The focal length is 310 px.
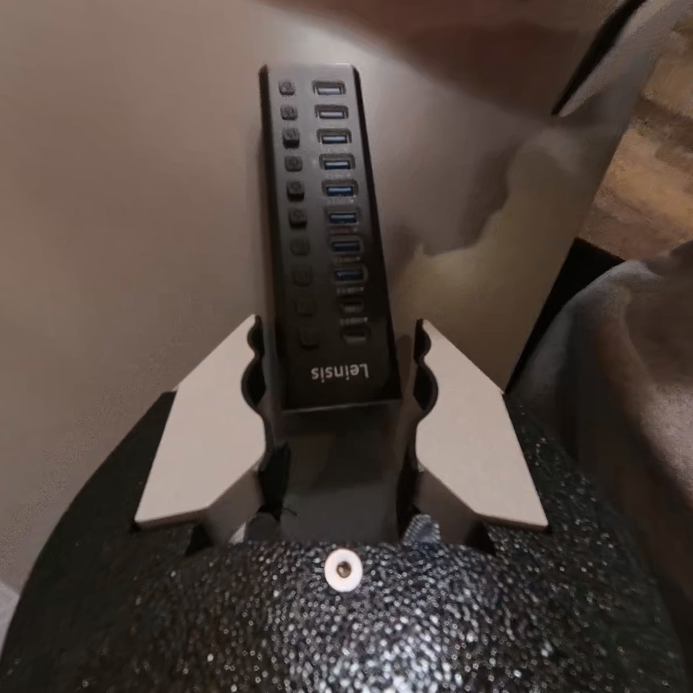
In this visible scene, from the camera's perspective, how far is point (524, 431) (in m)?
0.080

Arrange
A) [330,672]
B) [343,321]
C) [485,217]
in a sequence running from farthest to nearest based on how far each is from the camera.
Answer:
1. [485,217]
2. [343,321]
3. [330,672]

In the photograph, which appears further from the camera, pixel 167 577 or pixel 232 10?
pixel 232 10

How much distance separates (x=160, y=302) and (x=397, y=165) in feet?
0.477

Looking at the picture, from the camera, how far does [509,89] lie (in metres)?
0.198

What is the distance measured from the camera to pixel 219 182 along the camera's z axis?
0.164 m

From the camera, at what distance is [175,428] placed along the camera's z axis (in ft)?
0.255

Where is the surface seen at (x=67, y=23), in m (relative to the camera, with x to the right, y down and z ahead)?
(-0.152, -0.176, 0.171)

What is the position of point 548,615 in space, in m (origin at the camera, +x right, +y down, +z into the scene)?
(0.029, 0.039, 0.045)

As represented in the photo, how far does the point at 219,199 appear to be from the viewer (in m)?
0.162

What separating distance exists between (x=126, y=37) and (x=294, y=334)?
0.653 feet

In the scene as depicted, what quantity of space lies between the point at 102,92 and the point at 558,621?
0.265m

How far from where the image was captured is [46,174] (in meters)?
0.153

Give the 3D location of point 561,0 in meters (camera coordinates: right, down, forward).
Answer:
(0.143, -0.231, 0.217)

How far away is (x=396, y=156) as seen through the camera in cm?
17.9

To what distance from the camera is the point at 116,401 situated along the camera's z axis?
0.450 ft

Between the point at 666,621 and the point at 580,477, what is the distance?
25mm

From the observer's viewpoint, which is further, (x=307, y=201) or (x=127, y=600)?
(x=307, y=201)

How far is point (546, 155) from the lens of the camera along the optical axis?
19.1 centimetres

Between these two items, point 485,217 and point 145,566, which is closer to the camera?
point 145,566

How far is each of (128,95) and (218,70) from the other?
0.050 meters

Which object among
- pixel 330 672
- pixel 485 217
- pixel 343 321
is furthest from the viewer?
pixel 485 217

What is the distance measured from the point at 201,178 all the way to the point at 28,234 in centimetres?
8.4
